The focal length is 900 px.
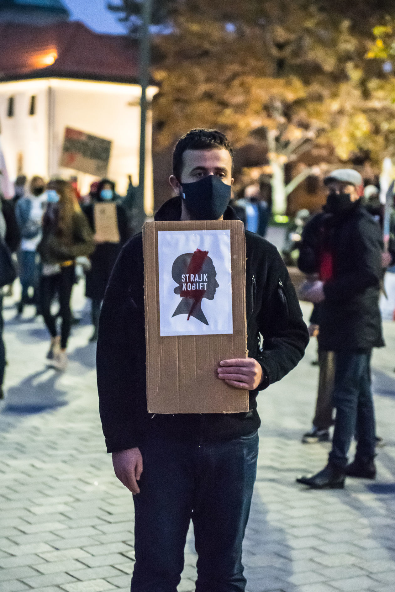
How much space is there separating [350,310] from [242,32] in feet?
73.0

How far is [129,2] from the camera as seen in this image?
1647 inches

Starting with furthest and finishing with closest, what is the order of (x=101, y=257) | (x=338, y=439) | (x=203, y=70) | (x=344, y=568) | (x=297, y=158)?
(x=297, y=158) → (x=203, y=70) → (x=101, y=257) → (x=338, y=439) → (x=344, y=568)

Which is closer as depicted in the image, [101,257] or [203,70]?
[101,257]

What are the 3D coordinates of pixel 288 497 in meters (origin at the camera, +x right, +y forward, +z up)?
(0.55, 5.52, -1.23)

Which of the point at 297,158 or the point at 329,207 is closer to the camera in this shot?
the point at 329,207

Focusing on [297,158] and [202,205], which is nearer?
[202,205]

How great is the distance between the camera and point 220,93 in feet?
90.4

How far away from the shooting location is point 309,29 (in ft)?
78.5

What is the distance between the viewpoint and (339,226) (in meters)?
5.88

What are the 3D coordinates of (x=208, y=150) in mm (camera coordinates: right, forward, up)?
(32, 2779, 449)

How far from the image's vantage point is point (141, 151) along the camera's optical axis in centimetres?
1634

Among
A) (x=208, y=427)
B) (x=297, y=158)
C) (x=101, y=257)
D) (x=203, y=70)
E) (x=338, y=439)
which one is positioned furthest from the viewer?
(x=297, y=158)

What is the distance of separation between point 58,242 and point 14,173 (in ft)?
135

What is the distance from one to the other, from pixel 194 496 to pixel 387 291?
5.65 metres

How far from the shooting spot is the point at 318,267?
6320 mm

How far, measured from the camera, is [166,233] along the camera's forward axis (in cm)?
261

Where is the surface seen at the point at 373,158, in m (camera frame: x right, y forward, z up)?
(5.10, 26.17, 3.97)

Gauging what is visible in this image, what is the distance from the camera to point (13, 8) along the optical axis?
1404 inches

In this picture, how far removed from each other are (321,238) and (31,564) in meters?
3.05

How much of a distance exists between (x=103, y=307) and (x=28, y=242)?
37.1 feet

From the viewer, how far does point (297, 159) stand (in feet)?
126

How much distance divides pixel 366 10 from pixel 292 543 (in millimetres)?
19462
